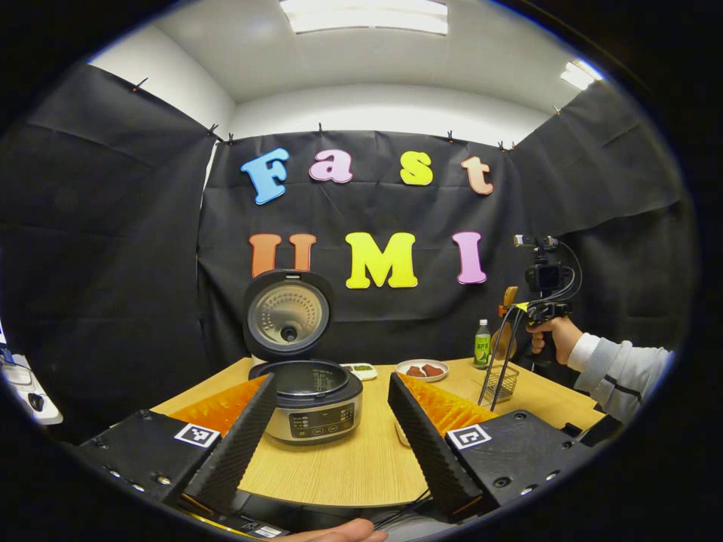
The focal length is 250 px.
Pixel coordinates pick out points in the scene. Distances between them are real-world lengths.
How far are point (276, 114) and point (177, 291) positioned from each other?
68.83 inches

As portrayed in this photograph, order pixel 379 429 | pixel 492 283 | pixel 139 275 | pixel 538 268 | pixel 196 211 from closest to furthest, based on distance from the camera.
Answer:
pixel 538 268 < pixel 379 429 < pixel 139 275 < pixel 196 211 < pixel 492 283

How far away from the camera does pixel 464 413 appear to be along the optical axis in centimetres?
8.9

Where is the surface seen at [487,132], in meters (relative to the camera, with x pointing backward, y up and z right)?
(-1.287, 1.152, 0.945)

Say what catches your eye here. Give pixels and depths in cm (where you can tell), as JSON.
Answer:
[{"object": "green bottle", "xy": [481, 344], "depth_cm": 77.2}, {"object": "wooden table", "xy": [360, 459]}, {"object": "wire chopstick holder", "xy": [506, 386]}, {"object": "rice cooker", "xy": [312, 403], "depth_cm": 32.3}]

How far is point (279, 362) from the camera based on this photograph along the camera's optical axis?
1.539ft

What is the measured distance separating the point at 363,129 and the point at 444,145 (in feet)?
1.631

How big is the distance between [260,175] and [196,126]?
531 mm

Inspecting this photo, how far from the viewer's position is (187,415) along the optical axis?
69mm

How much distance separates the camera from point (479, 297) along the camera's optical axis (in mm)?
1091

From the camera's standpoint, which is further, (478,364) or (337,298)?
(337,298)

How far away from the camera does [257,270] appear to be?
101.0 centimetres

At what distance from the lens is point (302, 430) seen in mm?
307

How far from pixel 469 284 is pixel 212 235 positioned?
4.217ft

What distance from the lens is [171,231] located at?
2.541 feet

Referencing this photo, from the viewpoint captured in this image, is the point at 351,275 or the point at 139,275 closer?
the point at 139,275

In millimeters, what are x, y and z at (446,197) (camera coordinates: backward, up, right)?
(-1162, 441, 453)

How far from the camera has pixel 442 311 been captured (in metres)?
1.090
